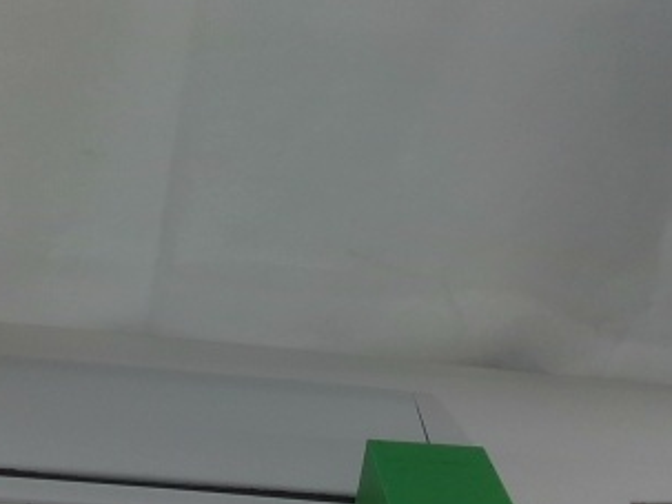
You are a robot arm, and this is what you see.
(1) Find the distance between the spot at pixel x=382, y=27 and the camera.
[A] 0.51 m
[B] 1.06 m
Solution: [A] 0.51 m
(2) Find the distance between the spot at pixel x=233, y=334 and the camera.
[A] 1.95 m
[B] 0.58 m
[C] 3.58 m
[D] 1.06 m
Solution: [B] 0.58 m
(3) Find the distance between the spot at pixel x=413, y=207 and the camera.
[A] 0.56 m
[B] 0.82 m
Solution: [A] 0.56 m
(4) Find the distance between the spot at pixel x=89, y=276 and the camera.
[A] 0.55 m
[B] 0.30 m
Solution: [A] 0.55 m
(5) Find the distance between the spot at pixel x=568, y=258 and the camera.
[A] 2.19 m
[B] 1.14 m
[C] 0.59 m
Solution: [C] 0.59 m
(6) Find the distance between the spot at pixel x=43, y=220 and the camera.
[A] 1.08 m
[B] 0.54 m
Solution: [B] 0.54 m
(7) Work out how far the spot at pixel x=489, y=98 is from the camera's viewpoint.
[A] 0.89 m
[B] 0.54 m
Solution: [B] 0.54 m
